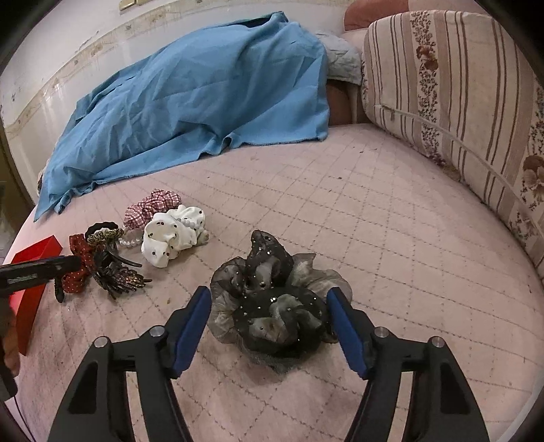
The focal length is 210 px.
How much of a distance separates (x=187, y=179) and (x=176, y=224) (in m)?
0.19

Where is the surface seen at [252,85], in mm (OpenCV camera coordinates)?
(-37, -345, 392)

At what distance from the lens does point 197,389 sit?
4.45 inches

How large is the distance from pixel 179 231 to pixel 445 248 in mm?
285

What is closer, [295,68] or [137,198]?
[137,198]

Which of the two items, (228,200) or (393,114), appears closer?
(228,200)

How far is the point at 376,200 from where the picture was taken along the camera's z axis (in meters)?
0.24

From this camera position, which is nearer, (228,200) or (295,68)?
(228,200)

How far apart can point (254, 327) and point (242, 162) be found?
0.32 m

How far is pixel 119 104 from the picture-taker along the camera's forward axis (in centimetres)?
36.0

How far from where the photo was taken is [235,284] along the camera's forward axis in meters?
0.14

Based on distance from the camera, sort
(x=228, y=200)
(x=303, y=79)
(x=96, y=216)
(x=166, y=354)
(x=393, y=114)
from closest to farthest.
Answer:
(x=166, y=354)
(x=228, y=200)
(x=96, y=216)
(x=393, y=114)
(x=303, y=79)

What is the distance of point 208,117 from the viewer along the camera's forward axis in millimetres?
410

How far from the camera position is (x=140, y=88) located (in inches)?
13.61

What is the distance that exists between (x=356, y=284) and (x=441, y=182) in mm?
281

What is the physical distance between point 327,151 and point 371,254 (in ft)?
0.80

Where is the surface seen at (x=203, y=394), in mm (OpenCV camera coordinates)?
(-46, 112, 111)

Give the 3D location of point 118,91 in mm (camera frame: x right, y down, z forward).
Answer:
(-504, -483, 436)

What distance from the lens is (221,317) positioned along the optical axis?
0.14 meters

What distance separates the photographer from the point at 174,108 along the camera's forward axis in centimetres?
38.2

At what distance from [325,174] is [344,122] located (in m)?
0.35

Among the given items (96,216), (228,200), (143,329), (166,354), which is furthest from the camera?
(96,216)

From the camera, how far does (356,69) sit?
386 mm
